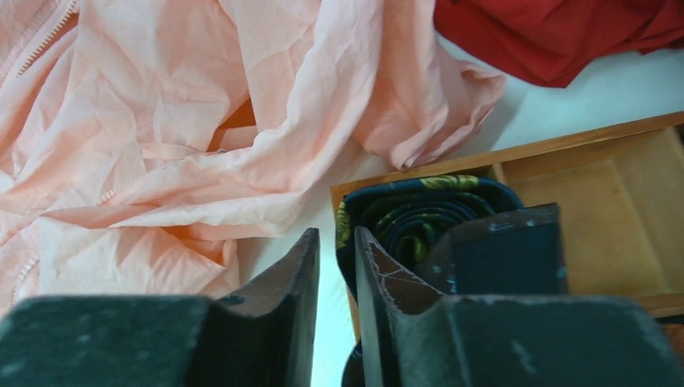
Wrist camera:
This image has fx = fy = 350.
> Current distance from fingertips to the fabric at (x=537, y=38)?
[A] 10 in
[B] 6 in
[B]
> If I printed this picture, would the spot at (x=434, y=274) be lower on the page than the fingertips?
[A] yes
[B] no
[A]
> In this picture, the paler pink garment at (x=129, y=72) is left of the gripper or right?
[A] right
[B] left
[B]
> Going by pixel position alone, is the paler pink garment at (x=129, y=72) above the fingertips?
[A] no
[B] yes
[B]
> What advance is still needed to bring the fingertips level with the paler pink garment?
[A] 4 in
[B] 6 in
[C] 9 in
[B]
